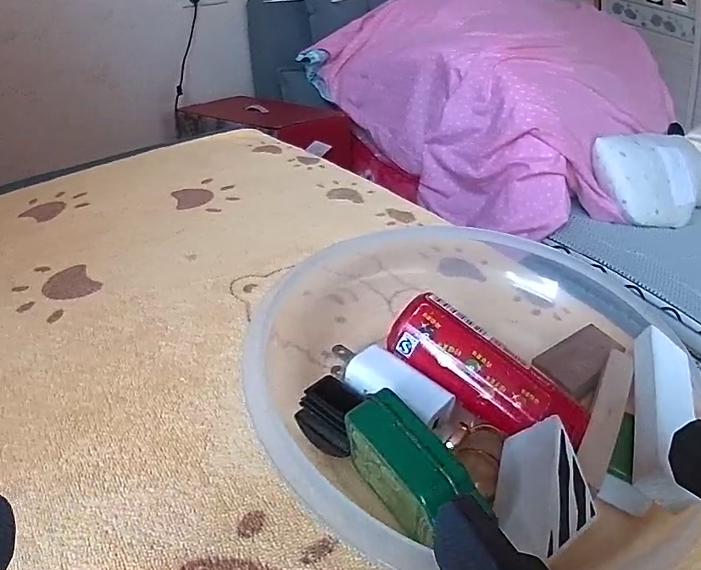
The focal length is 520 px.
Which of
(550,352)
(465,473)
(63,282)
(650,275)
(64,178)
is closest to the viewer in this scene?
(465,473)

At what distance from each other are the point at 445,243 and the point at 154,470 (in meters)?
0.207

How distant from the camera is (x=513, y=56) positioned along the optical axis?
117.6cm

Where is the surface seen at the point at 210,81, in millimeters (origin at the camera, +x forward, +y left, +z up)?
(1668, 446, 712)

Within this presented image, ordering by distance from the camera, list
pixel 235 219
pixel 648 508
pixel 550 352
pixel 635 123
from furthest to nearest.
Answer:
pixel 635 123, pixel 235 219, pixel 550 352, pixel 648 508

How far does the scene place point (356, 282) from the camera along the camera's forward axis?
31.6cm

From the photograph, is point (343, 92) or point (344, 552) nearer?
point (344, 552)

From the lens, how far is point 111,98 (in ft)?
4.823

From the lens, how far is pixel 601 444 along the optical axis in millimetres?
182

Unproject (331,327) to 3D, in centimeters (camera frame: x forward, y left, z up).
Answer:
(27.8, 1.0, -2.3)

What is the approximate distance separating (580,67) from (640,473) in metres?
1.419

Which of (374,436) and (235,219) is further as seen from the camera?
(235,219)

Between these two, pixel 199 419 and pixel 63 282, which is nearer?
pixel 199 419

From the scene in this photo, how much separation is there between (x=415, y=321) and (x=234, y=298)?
124 mm

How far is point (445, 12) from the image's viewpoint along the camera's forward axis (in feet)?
4.750

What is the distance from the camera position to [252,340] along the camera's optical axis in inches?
8.43

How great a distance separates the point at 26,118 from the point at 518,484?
1.641 m

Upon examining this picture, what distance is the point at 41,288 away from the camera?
28.8 cm

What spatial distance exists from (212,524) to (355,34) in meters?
1.674

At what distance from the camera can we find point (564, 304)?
31.1cm

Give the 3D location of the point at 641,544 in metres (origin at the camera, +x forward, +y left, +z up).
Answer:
(0.173, -0.128, -0.098)

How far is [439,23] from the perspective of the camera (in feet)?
4.651

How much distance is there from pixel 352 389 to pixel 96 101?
1590mm
